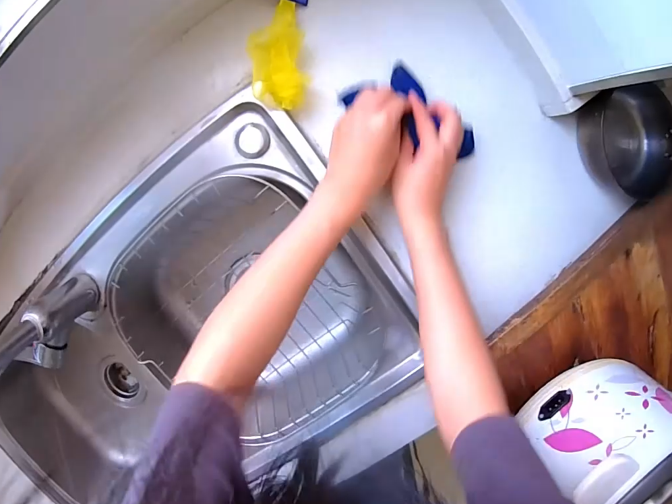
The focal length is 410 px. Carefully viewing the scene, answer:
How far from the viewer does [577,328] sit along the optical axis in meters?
0.424

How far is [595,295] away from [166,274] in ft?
1.909

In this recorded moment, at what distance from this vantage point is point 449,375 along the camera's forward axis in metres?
0.334

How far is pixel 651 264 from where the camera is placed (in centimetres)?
41.9

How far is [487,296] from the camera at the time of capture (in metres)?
0.467

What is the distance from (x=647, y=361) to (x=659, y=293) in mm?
104

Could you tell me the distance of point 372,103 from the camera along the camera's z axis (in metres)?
0.359

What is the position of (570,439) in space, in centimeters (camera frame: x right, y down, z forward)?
(22.9, 18.2, 31.8)

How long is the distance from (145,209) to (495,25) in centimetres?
45.7

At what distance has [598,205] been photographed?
1.485 feet

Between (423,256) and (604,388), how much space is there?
0.812 feet

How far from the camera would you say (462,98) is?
41.1cm

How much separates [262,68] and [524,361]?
43.2 cm

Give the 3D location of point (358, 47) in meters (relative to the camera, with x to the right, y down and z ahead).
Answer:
(0.021, -0.221, 0.397)

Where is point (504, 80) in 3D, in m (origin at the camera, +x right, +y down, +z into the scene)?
(0.190, -0.201, 0.408)

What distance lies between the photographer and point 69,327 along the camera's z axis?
0.397 metres

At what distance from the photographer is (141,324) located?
493 mm
